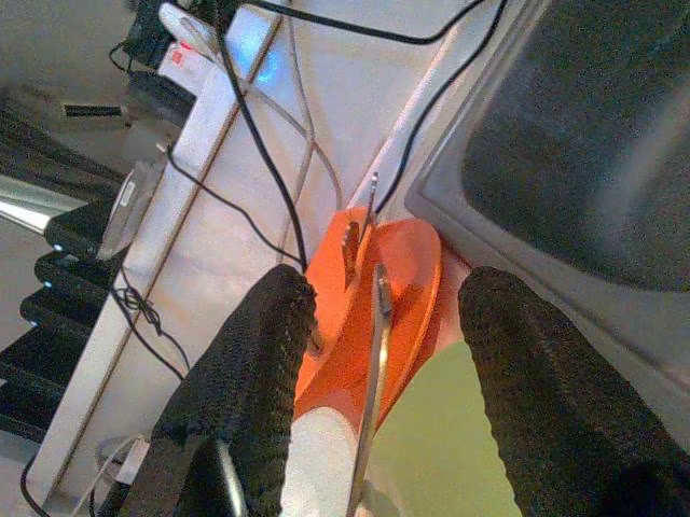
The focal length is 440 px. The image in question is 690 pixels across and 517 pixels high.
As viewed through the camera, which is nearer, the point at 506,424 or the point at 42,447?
the point at 506,424

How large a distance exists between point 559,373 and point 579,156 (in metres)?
0.395

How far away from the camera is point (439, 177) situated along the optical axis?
40.0cm

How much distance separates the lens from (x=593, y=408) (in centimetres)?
6.2

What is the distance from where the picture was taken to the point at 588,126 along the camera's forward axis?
1.309 feet

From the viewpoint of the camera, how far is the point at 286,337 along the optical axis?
80mm

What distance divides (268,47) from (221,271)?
10.14 inches

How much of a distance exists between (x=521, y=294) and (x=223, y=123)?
437mm

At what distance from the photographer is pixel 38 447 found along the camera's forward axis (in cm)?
64.0

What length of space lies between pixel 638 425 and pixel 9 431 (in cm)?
79.4

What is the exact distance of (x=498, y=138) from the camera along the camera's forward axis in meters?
0.390

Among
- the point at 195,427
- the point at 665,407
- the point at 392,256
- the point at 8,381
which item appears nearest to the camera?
the point at 195,427

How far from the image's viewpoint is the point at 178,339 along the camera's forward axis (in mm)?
556

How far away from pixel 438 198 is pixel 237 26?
260 mm

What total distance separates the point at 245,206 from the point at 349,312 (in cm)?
27.0

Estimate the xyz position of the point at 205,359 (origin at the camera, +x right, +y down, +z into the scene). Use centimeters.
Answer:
(-2.4, 1.6, 7.2)

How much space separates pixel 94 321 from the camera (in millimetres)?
595

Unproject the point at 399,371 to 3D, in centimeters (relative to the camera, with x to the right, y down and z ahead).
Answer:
(2.9, 6.5, 25.6)

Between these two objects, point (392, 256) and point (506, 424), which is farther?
point (392, 256)

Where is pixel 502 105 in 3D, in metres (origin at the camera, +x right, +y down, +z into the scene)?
(0.138, -0.139, 0.391)

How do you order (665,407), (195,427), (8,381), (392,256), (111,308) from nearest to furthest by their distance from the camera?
(195,427), (665,407), (392,256), (111,308), (8,381)

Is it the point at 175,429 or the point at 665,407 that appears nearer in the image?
the point at 175,429

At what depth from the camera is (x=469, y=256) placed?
28.4 centimetres
